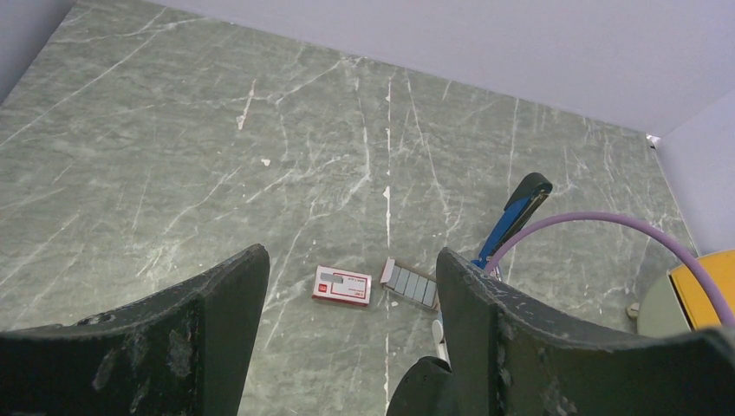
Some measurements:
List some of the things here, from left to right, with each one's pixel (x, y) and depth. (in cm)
1. red and white box: [334, 284]; 45.1 cm
2. blue and black stapler: [534, 189]; 42.9 cm

